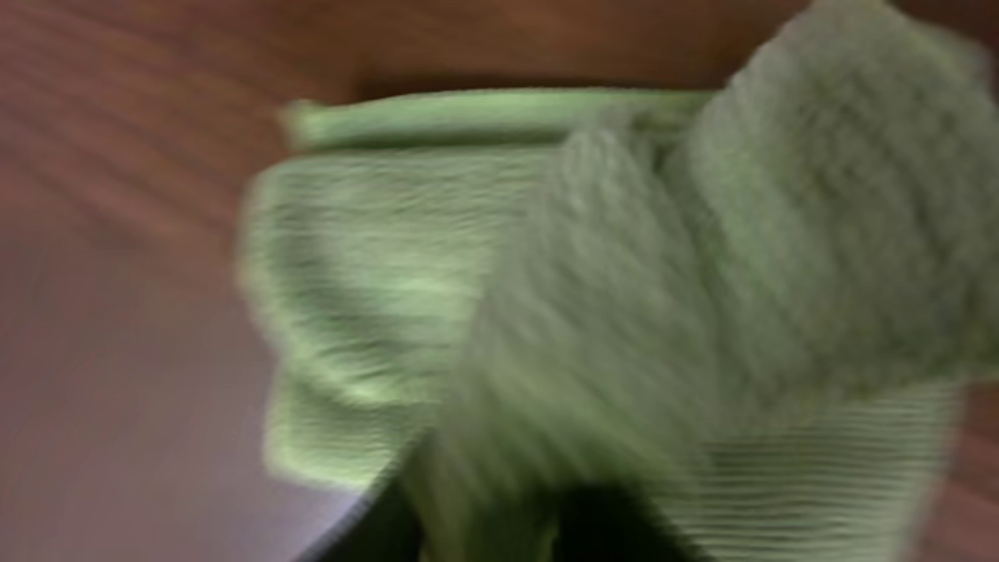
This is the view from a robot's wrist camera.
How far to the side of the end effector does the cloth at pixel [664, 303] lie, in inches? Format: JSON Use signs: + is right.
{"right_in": 1.2}

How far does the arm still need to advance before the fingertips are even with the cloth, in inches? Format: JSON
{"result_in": 0.3}

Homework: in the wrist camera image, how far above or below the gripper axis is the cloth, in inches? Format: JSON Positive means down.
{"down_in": -1.2}

